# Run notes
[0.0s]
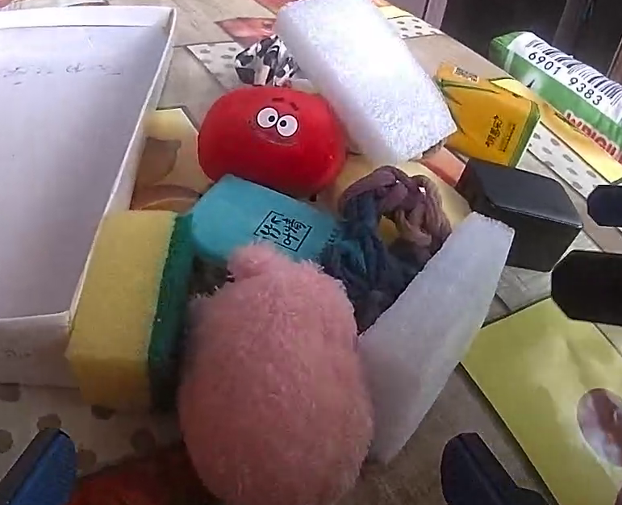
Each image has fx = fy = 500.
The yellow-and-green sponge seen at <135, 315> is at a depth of 13.3 cm.
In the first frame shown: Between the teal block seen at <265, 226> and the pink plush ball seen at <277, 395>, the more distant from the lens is the teal block.
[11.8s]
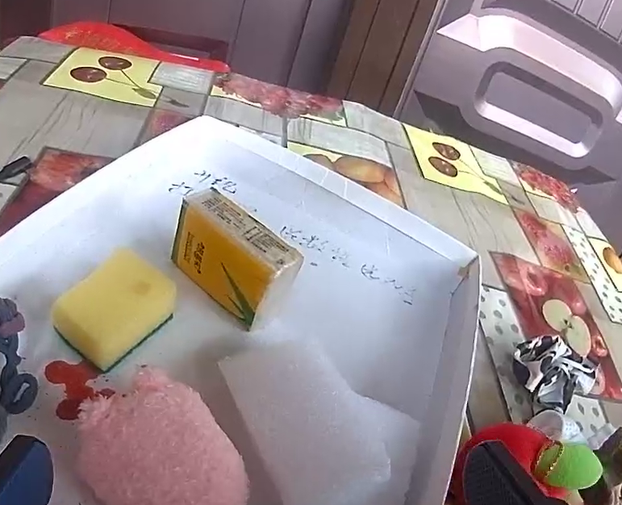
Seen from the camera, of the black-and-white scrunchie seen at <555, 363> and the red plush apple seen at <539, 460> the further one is the black-and-white scrunchie.
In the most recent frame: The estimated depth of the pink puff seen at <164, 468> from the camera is 16.7 cm.
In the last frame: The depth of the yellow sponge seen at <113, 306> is 23.4 cm.
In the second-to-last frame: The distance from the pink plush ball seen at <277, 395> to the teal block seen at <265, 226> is 8.9 cm.
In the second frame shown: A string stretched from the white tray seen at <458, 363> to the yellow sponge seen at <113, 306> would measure 20.2 cm.
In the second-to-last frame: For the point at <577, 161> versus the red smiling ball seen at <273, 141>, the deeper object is the point at <577, 161>.
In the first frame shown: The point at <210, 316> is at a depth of 12.9 cm.
